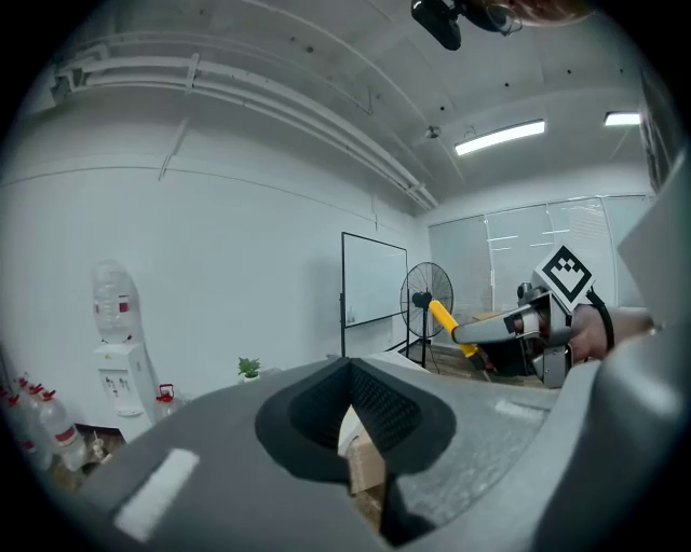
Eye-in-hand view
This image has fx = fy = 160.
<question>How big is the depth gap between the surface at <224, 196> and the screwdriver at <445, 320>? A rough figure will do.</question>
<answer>approx. 0.8 m</answer>
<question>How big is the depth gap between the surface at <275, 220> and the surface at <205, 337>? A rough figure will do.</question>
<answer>approx. 0.4 m</answer>
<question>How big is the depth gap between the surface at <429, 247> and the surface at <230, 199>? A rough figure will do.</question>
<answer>approx. 1.7 m</answer>
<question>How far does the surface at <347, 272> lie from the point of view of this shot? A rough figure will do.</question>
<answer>approx. 1.4 m</answer>
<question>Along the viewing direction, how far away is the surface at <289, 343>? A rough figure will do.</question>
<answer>approx. 1.3 m</answer>
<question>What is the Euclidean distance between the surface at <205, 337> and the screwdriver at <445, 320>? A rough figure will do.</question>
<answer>approx. 1.4 m</answer>
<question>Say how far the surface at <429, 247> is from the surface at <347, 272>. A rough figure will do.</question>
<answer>approx. 2.1 m</answer>
